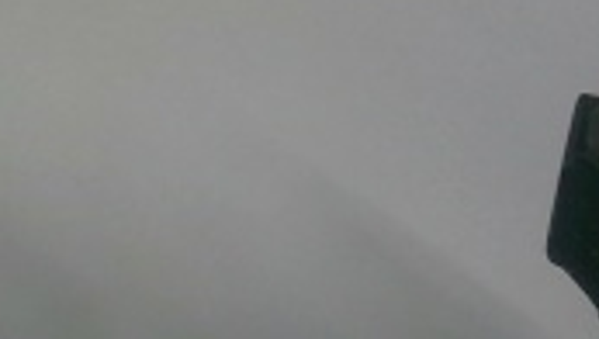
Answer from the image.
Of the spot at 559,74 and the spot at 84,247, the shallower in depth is the spot at 84,247.
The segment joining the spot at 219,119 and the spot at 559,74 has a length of 10 cm.
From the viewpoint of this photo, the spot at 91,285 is 15 cm away.
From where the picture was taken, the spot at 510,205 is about 19 cm away.
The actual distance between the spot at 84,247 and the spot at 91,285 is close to 1 cm.
